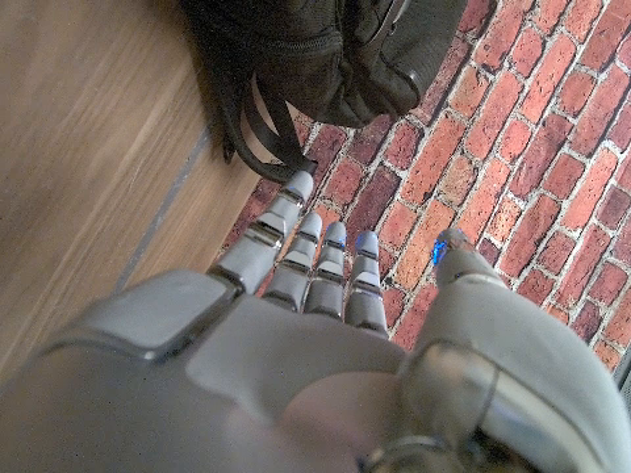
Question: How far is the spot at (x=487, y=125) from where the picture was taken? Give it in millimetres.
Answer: Estimated at 580 mm.

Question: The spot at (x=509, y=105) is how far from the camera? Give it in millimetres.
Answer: It's about 578 mm away.

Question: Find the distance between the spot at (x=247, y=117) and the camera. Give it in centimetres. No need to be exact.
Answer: It's 38 cm away.

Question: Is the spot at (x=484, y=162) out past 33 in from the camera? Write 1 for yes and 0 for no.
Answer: 0

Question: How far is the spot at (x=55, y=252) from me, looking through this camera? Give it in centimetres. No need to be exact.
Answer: About 25 cm.

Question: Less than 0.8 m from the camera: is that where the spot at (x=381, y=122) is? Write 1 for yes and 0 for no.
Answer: 1

